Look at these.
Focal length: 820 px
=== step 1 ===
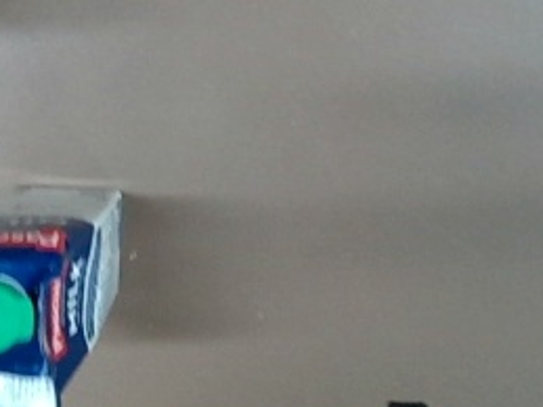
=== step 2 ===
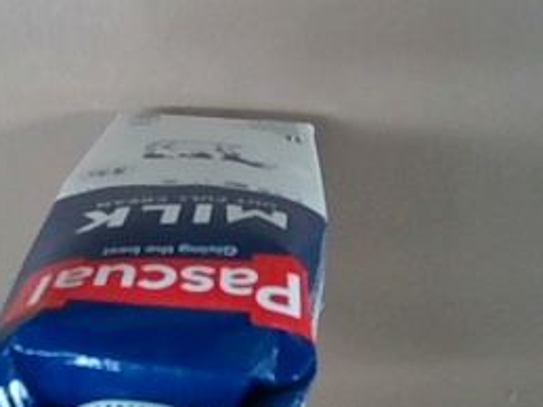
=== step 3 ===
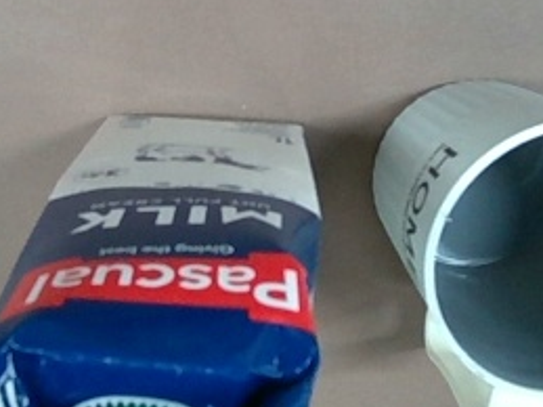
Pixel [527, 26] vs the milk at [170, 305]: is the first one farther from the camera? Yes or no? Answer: Yes.
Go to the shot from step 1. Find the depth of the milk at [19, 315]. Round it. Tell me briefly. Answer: 35 cm or so.
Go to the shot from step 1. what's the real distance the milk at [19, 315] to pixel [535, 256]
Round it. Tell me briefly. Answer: Best guess: 36 cm.
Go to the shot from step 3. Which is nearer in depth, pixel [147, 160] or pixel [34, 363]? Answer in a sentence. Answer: Pixel [34, 363] sits closer.
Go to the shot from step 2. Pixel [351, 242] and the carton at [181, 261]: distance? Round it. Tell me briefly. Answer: 21 cm or so.
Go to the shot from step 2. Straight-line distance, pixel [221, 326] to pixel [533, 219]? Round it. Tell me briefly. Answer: About 25 cm.
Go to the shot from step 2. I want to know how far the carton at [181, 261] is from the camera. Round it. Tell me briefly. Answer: 16 cm.
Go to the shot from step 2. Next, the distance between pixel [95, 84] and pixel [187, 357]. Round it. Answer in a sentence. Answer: It comes to 22 cm.
